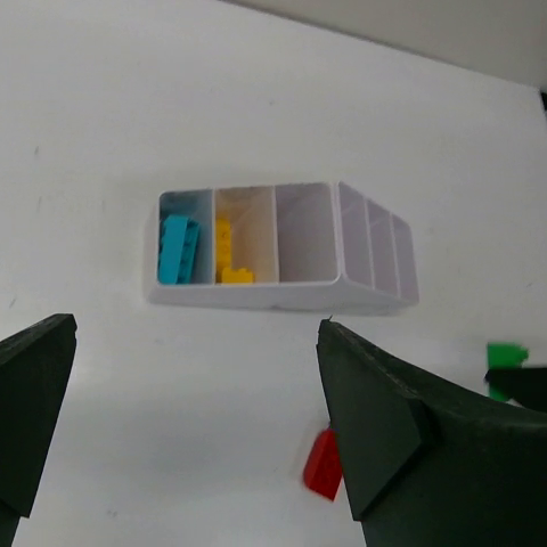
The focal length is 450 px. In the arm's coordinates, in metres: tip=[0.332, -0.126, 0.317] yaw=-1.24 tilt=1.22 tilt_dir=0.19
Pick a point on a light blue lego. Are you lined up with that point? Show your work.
Light blue lego: at (180, 230)
Going straight down, the gripper lands at: (97, 388)
Gap right in the image ≈ 0.053 m
Gap up in the image ≈ 0.134 m
Image right, in the arm's axes = (cos(yaw), sin(yaw)) = (cos(-1.24), sin(-1.24)) = (0.325, -0.946)
Image up, in the arm's axes = (-sin(yaw), cos(yaw)) = (0.946, 0.325)
Move = gap right * image right + gap up * image up = 0.053 * (0.325, -0.946) + 0.134 * (0.946, 0.325) = (0.144, -0.007) m
Goal = tip + move = (0.332, -0.126) + (0.144, -0.007) = (0.476, -0.133) m
Length of the move = sqrt(0.144^2 + (-0.007)^2) = 0.144 m
Lined up (within 0.02 m)? 0.144 >= 0.02, so no
